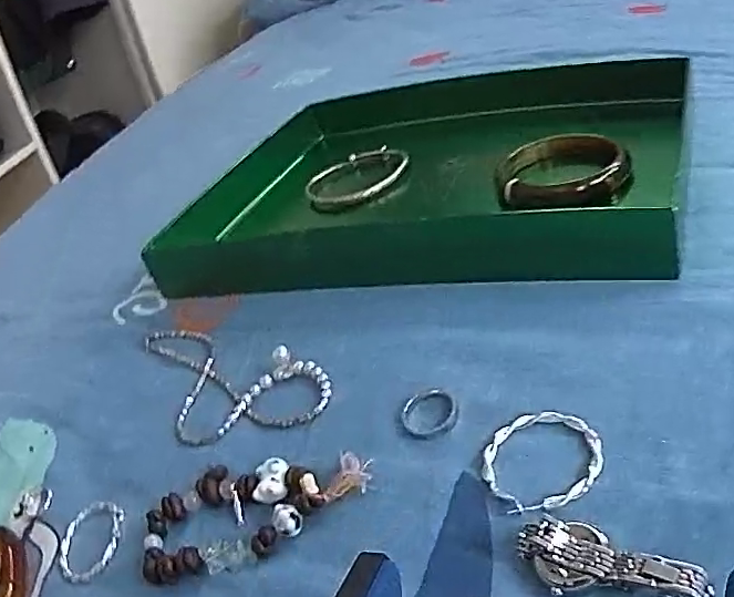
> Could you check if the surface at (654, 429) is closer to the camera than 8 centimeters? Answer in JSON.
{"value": false}
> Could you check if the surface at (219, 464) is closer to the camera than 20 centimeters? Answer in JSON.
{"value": false}
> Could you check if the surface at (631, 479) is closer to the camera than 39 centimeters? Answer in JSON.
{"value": true}
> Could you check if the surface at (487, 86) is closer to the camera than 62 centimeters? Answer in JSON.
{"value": true}
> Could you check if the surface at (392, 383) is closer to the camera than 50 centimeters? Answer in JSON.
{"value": true}
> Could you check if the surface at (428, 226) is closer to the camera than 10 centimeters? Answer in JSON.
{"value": false}
